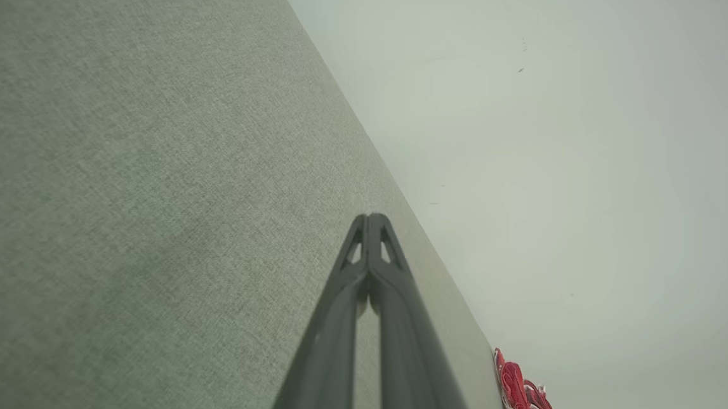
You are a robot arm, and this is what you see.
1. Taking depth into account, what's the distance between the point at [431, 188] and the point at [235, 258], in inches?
21.1 inches
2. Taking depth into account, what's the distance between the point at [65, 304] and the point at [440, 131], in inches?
23.0 inches
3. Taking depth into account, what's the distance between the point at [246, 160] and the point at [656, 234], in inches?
33.7 inches
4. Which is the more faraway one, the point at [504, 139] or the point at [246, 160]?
the point at [504, 139]
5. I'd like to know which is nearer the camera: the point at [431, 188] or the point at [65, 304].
the point at [65, 304]
